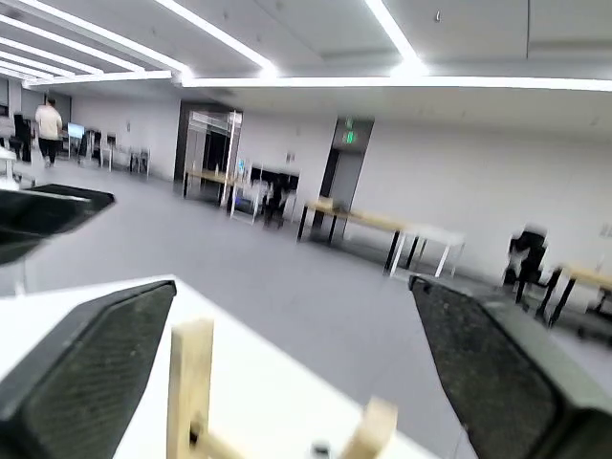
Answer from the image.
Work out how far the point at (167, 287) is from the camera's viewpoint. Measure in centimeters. Roughly 9.4 cm
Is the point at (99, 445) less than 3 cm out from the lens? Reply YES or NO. NO
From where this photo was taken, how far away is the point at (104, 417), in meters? Roughly 0.064 m
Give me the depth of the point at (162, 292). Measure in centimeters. Roughly 9.0 cm
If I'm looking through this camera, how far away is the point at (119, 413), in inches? Roughly 2.7 in
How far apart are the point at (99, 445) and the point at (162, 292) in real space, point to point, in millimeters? Roughly 41 mm
